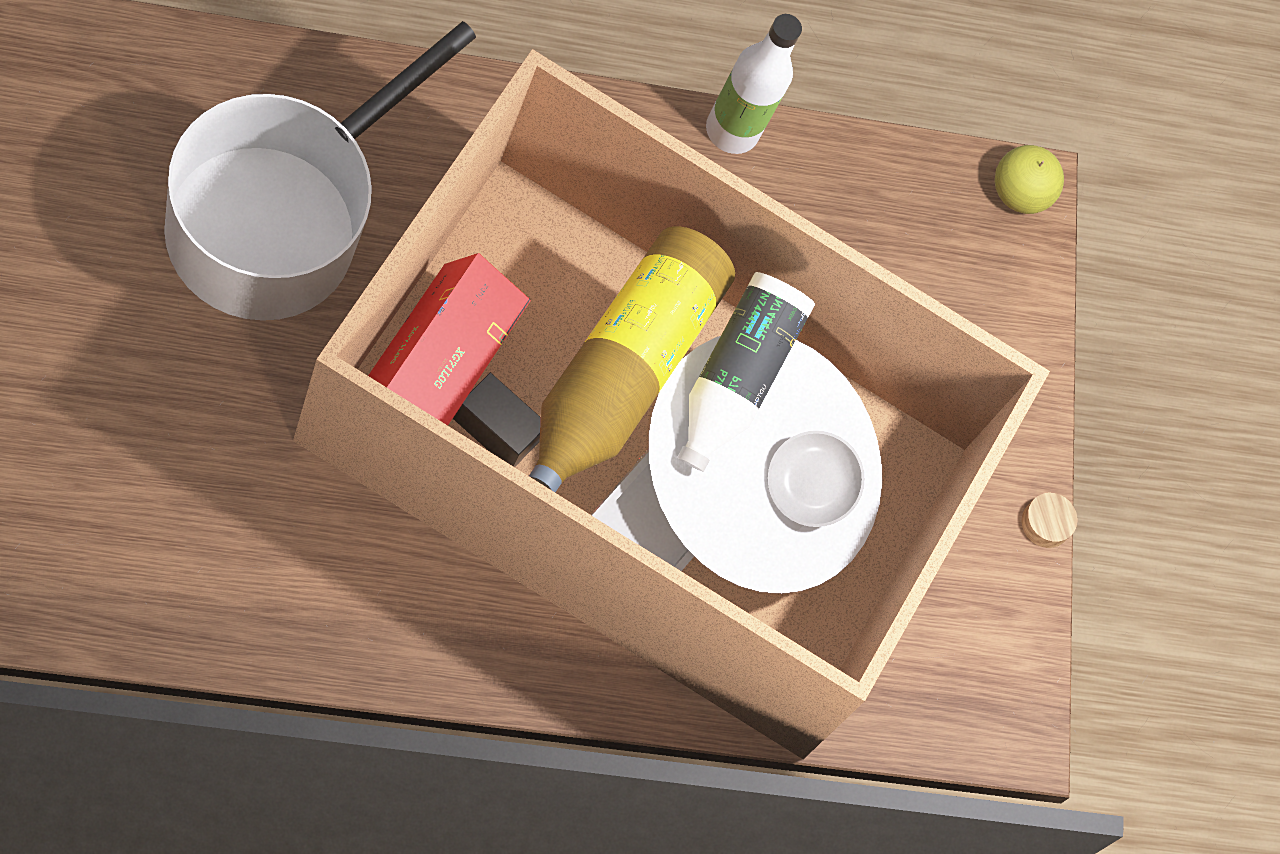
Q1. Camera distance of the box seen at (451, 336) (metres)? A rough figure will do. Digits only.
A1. 2.9

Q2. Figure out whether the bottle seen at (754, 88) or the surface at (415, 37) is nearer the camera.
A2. bottle seen at (754, 88)

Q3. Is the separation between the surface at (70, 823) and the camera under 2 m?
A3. nope

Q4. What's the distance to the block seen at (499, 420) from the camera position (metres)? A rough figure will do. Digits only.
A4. 2.9

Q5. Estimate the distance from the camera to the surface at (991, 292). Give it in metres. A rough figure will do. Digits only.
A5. 3.2

